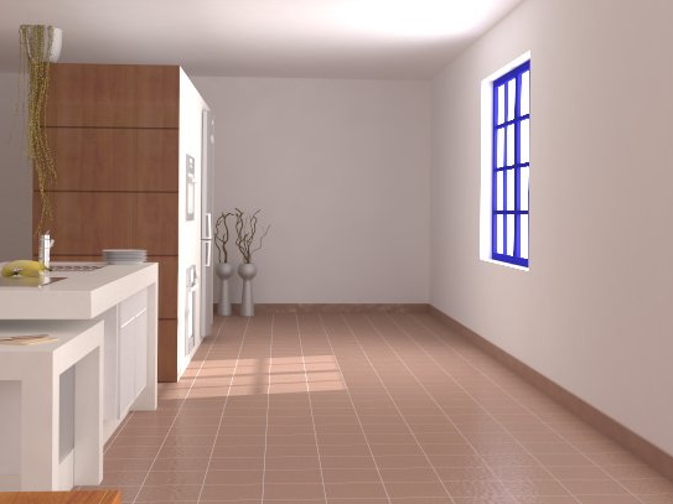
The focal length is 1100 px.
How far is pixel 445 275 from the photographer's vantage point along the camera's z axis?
10640mm

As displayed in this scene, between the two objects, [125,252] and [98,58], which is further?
[98,58]

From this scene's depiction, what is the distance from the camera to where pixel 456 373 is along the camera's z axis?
7.42 m

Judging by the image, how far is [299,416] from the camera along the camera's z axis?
5850 millimetres

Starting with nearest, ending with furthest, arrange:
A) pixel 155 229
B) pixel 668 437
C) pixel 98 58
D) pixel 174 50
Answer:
pixel 668 437
pixel 155 229
pixel 174 50
pixel 98 58

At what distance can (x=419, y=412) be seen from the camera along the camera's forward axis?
5.96 metres

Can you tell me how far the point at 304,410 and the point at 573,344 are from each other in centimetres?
152

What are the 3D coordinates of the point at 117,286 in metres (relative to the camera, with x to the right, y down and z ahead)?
(-0.90, 0.14, 4.57)

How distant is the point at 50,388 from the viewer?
3481 millimetres

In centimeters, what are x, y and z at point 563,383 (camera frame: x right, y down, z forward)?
(129, 74, 622)

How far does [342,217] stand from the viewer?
1174cm

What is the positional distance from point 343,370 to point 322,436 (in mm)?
2180

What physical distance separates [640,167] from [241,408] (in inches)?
101

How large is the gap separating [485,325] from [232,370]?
2.17 m

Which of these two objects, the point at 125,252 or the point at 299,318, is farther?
the point at 299,318

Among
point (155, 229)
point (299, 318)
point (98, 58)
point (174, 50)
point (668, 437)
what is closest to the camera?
point (668, 437)

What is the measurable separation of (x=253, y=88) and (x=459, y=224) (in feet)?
10.0

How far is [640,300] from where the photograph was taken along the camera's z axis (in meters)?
4.88

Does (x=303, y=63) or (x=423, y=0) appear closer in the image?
(x=423, y=0)

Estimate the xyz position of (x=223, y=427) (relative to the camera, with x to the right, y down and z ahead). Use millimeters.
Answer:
(-562, 878, 5548)

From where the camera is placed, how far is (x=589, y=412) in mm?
5655

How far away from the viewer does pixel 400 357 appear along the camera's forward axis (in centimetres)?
822

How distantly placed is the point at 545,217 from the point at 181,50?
14.3 feet
